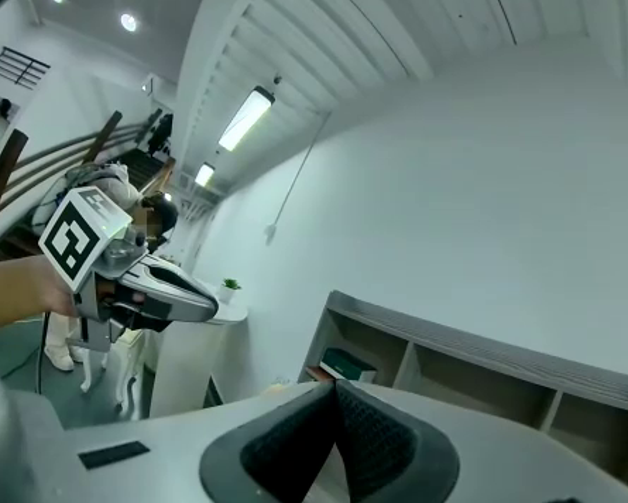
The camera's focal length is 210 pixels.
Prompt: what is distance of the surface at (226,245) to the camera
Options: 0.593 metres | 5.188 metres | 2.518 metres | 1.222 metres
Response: 2.518 metres

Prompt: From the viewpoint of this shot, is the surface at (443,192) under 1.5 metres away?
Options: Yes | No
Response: Yes

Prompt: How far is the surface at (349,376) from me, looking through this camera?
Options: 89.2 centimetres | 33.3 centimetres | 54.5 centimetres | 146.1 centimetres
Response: 54.5 centimetres

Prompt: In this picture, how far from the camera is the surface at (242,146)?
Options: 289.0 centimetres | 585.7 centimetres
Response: 289.0 centimetres

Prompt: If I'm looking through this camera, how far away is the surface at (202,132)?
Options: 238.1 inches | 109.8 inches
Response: 109.8 inches

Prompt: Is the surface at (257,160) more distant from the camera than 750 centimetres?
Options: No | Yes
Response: No

